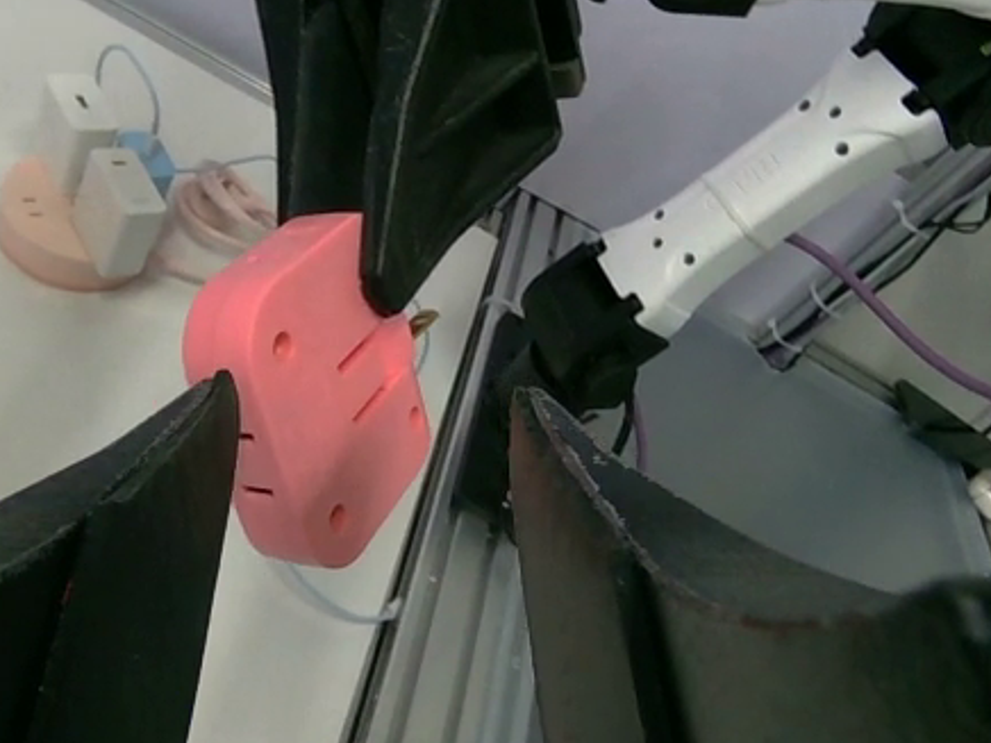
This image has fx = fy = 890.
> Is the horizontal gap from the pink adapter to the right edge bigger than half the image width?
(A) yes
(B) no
A
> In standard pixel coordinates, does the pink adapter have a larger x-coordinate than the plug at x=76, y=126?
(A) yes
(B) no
A
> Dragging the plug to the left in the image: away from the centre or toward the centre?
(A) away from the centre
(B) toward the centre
A
